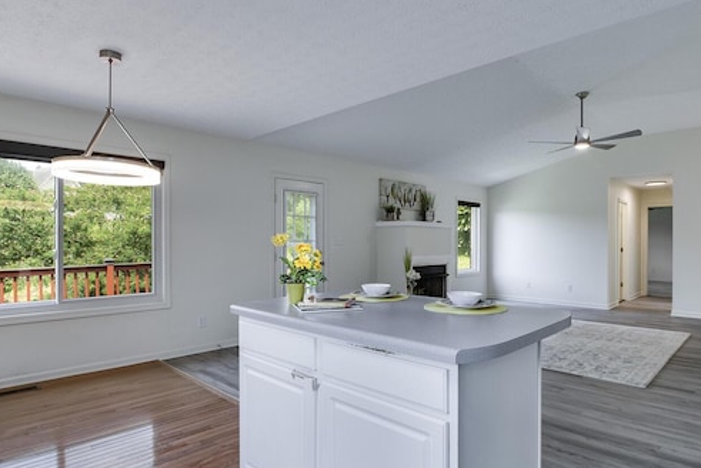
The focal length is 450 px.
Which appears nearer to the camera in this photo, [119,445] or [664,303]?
[119,445]

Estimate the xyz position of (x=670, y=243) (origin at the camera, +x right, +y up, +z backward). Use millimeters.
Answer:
(7126, -209, -9768)

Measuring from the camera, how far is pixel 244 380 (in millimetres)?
2128

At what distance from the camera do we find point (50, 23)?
251cm

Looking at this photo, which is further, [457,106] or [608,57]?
[457,106]

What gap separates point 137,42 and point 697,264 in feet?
24.9

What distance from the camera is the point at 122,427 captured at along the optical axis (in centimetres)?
295

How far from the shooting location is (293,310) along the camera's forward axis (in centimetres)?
203

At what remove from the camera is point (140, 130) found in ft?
14.4

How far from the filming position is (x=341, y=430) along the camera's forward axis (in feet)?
5.27

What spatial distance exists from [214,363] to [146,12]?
10.3ft

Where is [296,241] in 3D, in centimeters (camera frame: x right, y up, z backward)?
(-67, -10, -570)

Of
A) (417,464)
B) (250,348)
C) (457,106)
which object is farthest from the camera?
(457,106)

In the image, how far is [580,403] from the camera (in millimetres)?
3228

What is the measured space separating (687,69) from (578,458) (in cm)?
393

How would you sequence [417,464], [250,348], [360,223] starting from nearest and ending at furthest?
1. [417,464]
2. [250,348]
3. [360,223]

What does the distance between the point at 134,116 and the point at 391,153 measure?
3269 millimetres

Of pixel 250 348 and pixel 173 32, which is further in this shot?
pixel 173 32

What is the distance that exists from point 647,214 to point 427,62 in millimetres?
8827

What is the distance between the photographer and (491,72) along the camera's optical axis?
4242 mm

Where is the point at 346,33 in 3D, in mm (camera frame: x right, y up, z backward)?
(-22, 1191, -2690)

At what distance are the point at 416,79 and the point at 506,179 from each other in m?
5.82

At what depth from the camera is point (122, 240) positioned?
14.5ft
